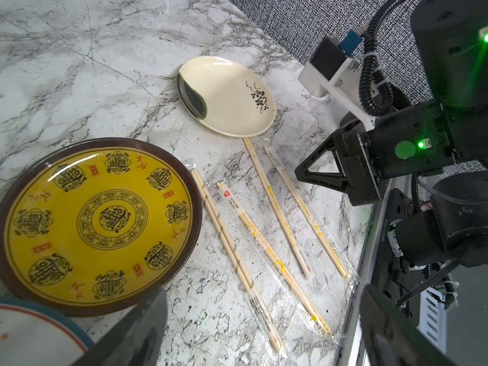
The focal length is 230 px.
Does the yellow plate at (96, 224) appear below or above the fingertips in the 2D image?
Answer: In the 2D image, the yellow plate at (96, 224) is above the fingertips.
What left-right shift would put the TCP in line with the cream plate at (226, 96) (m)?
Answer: Should be 0.050 m to the left.
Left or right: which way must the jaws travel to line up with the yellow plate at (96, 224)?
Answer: Should be left.
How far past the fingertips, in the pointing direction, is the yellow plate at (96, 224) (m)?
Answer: The yellow plate at (96, 224): 0.092 m.
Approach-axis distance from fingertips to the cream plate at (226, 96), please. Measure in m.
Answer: 0.287 m in the pointing direction.
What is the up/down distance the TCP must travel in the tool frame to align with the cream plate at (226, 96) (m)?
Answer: Estimate: 0.025 m up.
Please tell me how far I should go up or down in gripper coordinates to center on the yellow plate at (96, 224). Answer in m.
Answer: The gripper should go 0.041 m down.
